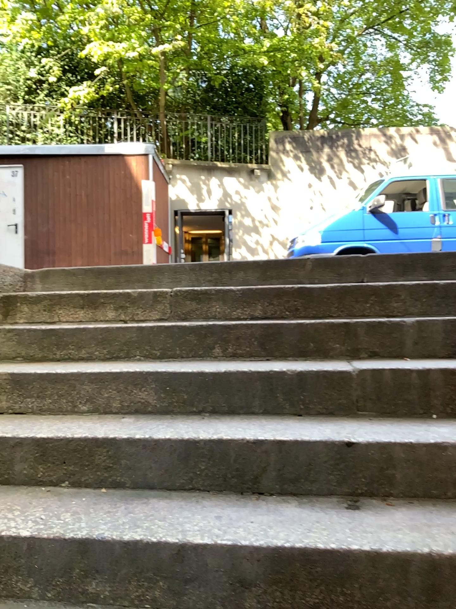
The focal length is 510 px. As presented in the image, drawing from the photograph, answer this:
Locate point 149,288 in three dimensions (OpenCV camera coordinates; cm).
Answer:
(-42, -8, 268)

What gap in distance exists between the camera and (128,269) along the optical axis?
2.87m

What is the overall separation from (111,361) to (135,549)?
40.6 inches

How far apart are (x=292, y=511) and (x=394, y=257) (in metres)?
1.67

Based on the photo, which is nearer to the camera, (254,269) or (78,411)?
(78,411)

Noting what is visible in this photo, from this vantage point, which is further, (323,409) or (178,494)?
(323,409)

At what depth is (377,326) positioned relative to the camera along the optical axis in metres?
2.15

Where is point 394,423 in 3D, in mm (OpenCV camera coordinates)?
(544, 397, 1676)

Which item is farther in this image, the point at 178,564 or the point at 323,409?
the point at 323,409

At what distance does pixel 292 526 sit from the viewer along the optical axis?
50.3 inches

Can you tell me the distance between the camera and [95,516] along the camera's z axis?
1378 mm

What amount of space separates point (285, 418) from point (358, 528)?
55cm

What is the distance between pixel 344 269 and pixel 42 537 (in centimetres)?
193

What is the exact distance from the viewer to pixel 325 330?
2.17 m

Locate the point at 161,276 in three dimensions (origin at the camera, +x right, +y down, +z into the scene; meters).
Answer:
(-0.37, -0.15, 2.80)

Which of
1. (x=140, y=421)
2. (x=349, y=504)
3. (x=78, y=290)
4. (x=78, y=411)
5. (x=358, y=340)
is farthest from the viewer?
(x=78, y=290)

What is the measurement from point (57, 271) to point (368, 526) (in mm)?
2220

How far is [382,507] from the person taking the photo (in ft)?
4.65

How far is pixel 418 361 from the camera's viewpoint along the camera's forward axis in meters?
1.87

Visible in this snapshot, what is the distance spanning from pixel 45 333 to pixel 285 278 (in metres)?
1.25

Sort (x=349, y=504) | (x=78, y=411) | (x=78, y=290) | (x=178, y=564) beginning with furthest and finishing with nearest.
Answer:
(x=78, y=290)
(x=78, y=411)
(x=349, y=504)
(x=178, y=564)

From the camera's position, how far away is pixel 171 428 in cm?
172

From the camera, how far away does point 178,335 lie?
229 cm
